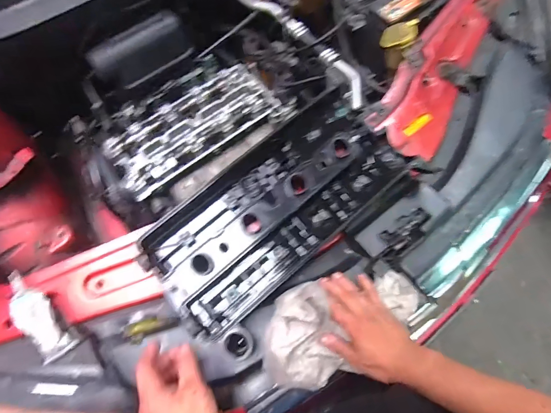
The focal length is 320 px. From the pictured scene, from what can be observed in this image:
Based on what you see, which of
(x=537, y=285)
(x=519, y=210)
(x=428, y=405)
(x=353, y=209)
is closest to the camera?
(x=428, y=405)

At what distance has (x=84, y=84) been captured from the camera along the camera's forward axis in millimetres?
821

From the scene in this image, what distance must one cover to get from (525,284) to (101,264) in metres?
1.938

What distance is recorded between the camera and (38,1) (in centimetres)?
64.4

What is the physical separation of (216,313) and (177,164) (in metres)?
0.441

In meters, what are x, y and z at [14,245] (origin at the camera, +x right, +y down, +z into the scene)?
(-0.601, 0.090, 0.740)

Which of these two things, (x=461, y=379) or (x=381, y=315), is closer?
(x=461, y=379)

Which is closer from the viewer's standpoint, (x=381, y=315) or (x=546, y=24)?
(x=381, y=315)

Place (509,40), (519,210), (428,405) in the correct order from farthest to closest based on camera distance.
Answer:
(509,40) → (519,210) → (428,405)

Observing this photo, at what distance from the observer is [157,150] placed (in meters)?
0.843

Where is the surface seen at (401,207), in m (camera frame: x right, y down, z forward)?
(0.222, 0.002, 0.562)

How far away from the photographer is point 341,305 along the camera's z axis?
47.4 cm

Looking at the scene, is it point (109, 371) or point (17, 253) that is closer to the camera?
point (109, 371)

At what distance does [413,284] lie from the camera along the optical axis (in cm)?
53.7

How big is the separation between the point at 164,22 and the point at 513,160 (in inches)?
33.57

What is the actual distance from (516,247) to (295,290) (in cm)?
169.8

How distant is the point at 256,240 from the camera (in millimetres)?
504

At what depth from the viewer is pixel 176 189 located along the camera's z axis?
84.0 cm

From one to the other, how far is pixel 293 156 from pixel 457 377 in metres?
0.396

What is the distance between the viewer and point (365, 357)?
45.0cm

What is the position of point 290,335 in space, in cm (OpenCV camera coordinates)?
(2.2, 19.5, 48.2)

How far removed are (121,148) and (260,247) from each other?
53.5 centimetres

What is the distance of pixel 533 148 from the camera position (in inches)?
26.16
